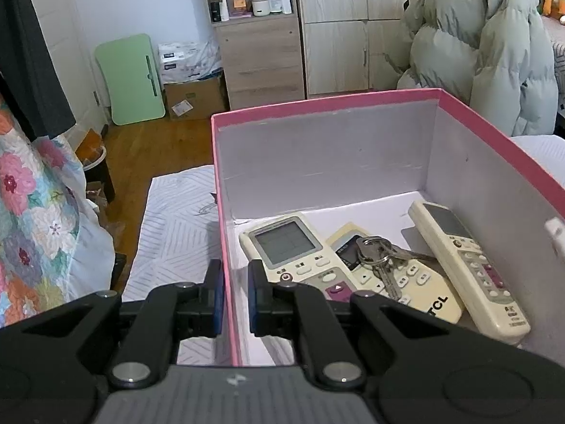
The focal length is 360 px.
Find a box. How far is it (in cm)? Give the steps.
Location: (204, 98)
Edge pixels: (165, 104), (226, 95)
Apparent span = sqrt((226 - 165)^2 + (104 - 95)^2) = 62 px
Real span ≈ 38.5 cm
Distance from the camera = focal length * real span / apparent span = 360 * 38.5 / 62 = 223.5 cm
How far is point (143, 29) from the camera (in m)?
2.028
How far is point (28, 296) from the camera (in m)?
0.715
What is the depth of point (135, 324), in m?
0.076
